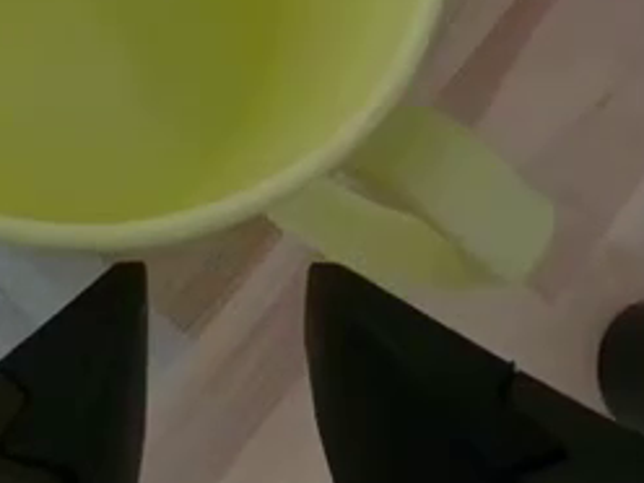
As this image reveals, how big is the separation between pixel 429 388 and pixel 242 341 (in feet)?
0.836

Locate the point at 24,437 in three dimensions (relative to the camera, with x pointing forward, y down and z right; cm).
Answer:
(6.1, 1.5, -2.2)

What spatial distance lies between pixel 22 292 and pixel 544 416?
0.116 meters

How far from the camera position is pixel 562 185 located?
1.229ft

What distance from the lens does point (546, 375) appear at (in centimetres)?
37.0

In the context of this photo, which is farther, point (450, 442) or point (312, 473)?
point (312, 473)

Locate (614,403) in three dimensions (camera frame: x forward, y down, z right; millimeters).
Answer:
(374, 65, 115)

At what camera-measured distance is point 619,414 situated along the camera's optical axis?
14.83 inches

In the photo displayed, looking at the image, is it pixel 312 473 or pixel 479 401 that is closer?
pixel 479 401

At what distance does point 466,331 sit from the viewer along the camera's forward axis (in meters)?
0.358

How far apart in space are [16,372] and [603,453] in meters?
0.047

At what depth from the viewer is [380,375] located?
0.085 metres

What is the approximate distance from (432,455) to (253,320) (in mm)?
255

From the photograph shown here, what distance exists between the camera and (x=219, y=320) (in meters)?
0.323

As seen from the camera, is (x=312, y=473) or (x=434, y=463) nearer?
(x=434, y=463)

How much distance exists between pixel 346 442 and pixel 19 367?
4.0 centimetres

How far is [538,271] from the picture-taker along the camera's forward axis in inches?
14.54

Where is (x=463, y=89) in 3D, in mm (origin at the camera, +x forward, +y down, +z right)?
(362, -64, 57)

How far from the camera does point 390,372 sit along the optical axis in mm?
82

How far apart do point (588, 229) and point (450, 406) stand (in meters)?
0.321

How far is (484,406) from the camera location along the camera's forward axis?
0.073m

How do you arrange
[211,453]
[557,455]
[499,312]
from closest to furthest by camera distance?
[557,455] < [211,453] < [499,312]

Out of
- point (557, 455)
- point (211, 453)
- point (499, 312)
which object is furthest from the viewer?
point (499, 312)
